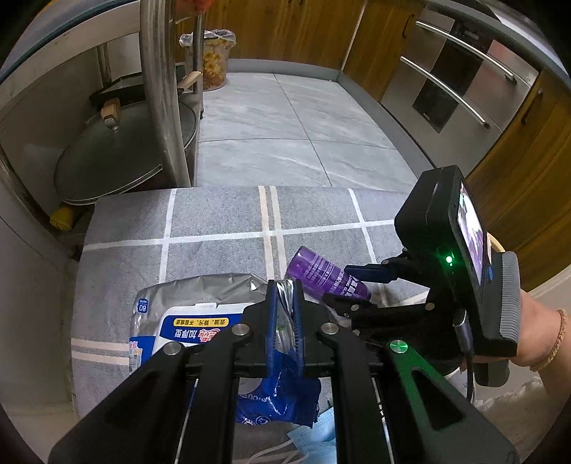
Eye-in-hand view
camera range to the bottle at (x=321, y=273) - 0.206 metres.
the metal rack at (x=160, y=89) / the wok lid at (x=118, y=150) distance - 0.192 metres.
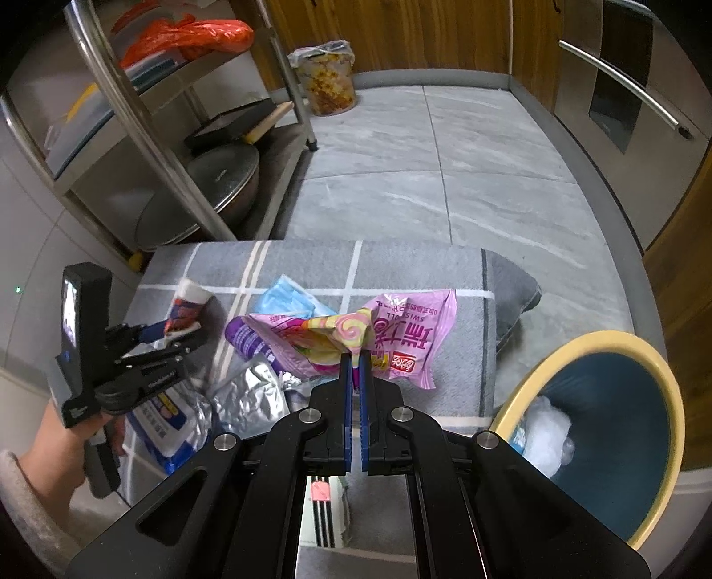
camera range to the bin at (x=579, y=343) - 0.167 metres.
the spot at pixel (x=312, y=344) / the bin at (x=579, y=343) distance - 0.207 metres.
